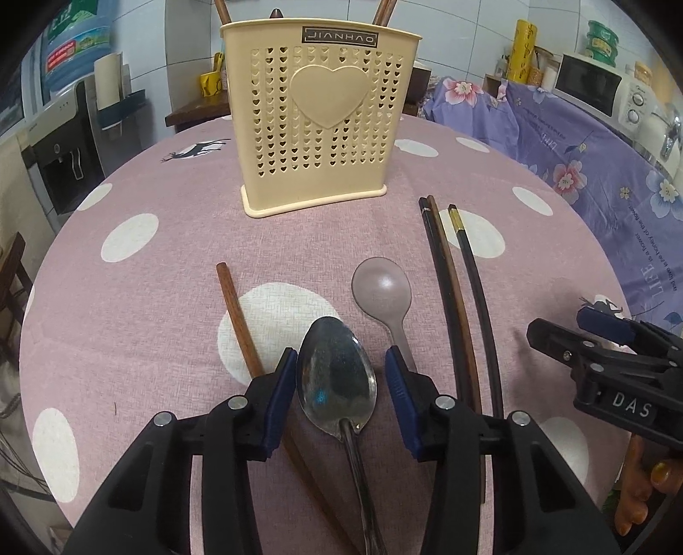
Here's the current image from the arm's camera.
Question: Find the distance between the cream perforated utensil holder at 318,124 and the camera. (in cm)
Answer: 16.0 cm

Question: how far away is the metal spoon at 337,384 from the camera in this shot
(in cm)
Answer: 10.3 cm

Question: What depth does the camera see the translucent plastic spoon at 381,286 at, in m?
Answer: 0.147 m

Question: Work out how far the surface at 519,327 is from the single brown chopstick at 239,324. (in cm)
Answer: 18.0 cm

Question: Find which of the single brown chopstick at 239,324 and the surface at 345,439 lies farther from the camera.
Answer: the single brown chopstick at 239,324

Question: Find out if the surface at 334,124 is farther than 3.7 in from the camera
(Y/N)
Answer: Y

